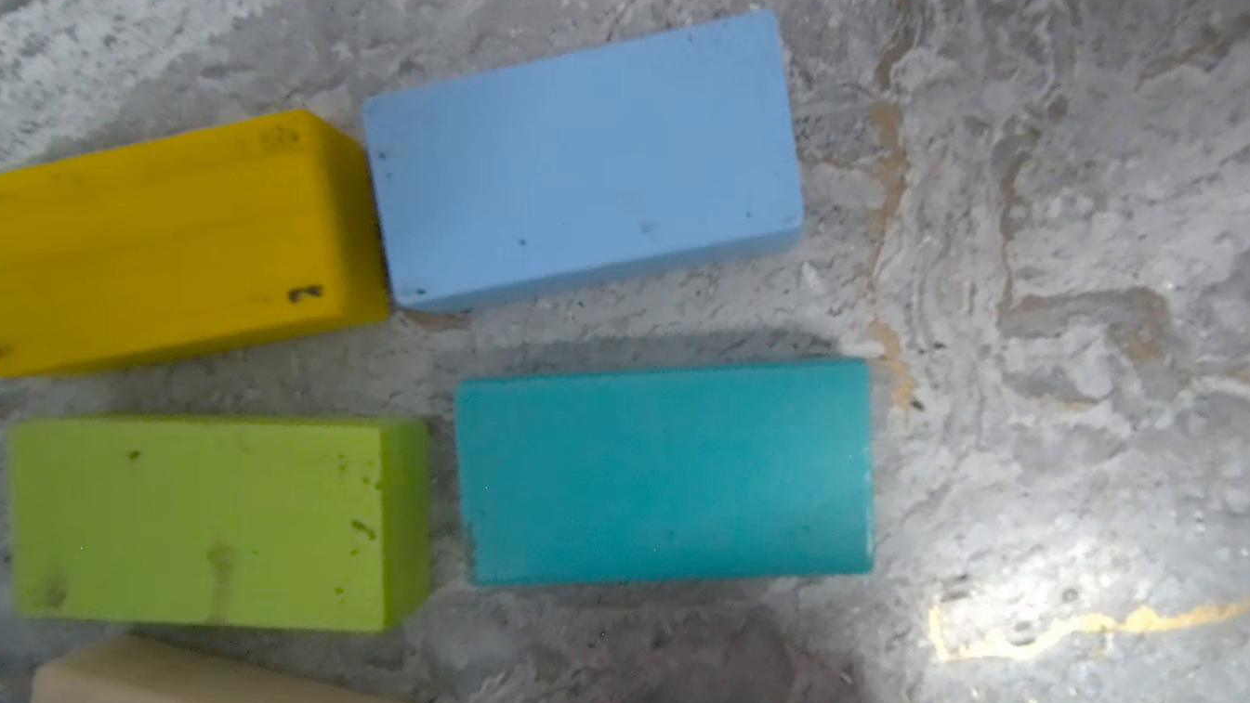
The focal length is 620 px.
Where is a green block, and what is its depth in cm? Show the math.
Pixel: (176, 519)
Edges: (11, 521), (427, 527)
Size in pixels = sqrt((427 - 11)**2 + (527 - 521)**2) = 416 px
Physical size ~ 6.4 cm
Distance from the camera = focal length * physical size / size in pixels = 620 * 6.4 / 416 = 9.5 cm
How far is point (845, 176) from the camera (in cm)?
9.9
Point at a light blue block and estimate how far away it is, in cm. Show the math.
Pixel: (609, 162)
Edges: (377, 204), (791, 126)
Size in pixels = sqrt((791 - 377)**2 + (204 - 126)**2) = 421 px
Physical size ~ 6.0 cm
Distance from the camera = focal length * physical size / size in pixels = 620 * 6.0 / 421 = 8.8 cm
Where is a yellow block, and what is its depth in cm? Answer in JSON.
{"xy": [194, 244], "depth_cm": 9.3}
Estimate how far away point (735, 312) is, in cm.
10.2
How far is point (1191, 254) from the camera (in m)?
0.096
